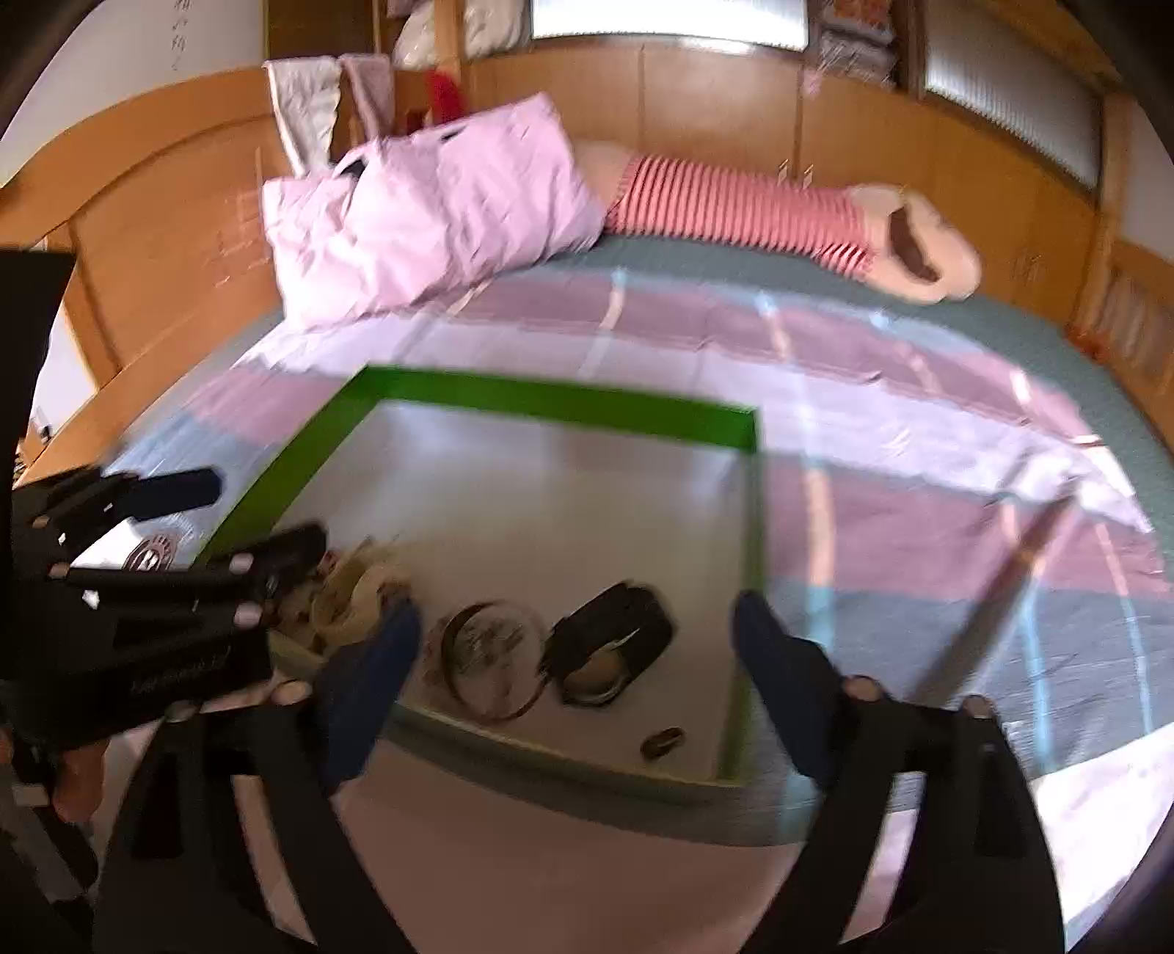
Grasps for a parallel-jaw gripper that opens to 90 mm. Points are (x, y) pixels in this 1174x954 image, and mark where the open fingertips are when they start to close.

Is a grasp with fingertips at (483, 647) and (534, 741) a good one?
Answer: No

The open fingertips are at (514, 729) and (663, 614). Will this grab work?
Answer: No

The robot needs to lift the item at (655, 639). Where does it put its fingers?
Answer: [[518, 660], [690, 622]]

